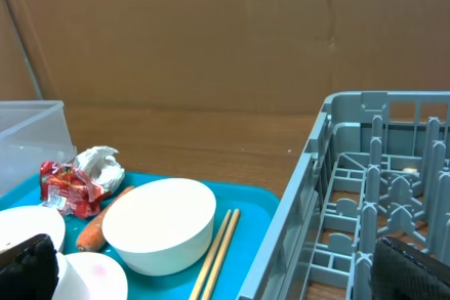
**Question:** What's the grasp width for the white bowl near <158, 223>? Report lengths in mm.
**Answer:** 112

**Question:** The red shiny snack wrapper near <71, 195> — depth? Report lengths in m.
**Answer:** 0.456

